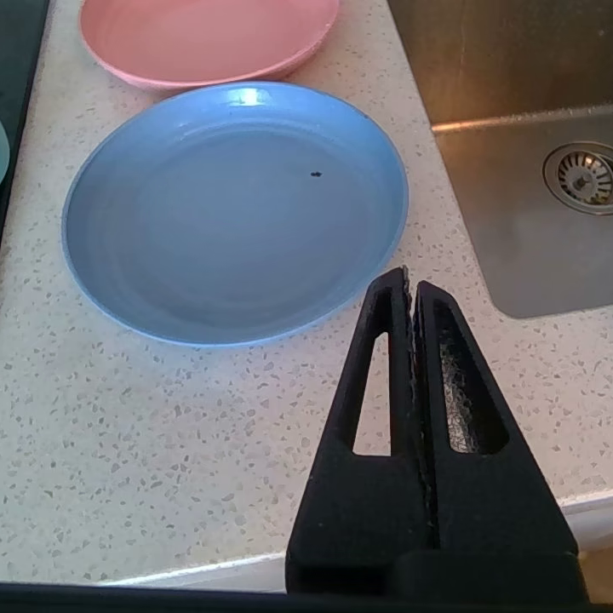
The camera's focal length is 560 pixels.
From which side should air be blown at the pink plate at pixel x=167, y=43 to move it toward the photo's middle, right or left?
left

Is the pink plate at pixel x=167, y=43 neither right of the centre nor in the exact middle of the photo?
yes

